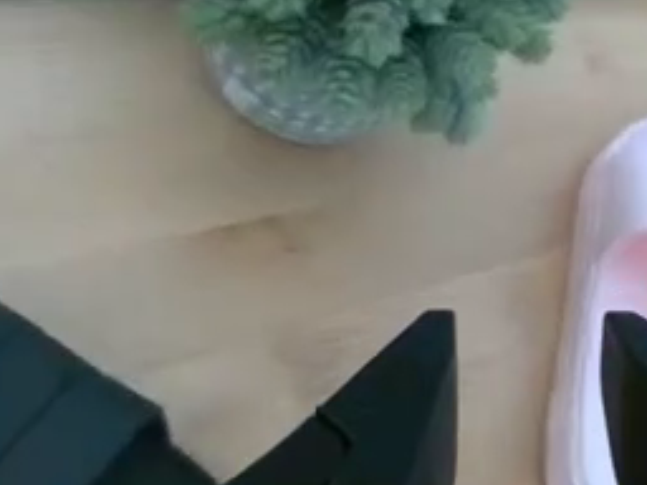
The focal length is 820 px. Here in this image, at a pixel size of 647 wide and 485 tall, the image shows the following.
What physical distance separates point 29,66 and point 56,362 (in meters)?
0.14

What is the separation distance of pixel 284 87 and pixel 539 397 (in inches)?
7.24

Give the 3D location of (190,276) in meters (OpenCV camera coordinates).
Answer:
(-0.049, 0.013, 0.324)

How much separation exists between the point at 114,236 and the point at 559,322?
205 mm

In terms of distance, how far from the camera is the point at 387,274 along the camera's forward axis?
1.178 feet

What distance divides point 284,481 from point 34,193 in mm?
269

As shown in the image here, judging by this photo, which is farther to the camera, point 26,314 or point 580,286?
point 580,286

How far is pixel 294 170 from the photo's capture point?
36.1 cm

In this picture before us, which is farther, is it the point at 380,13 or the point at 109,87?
the point at 109,87

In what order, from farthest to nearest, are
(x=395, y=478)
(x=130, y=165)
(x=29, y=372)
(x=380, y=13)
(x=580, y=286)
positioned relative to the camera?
(x=580, y=286)
(x=130, y=165)
(x=380, y=13)
(x=29, y=372)
(x=395, y=478)

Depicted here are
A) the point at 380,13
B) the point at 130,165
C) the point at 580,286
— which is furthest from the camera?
the point at 580,286

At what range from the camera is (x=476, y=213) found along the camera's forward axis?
1.287 feet

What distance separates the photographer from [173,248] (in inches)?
12.81

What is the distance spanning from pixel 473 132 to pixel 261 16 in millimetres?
95

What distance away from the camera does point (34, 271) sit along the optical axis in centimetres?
30.2

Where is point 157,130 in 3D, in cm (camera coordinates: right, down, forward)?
(-6.5, -4.6, 34.3)

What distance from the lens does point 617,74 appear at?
19.07 inches

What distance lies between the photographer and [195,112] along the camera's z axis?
1.159 ft

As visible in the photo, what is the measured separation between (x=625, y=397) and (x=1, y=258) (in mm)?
254

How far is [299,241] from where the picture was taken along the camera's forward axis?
0.35 m

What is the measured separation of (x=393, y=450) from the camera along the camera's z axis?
0.227 ft

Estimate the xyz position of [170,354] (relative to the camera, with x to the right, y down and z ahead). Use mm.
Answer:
(-53, 40, 309)

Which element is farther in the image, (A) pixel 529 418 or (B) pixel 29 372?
(A) pixel 529 418
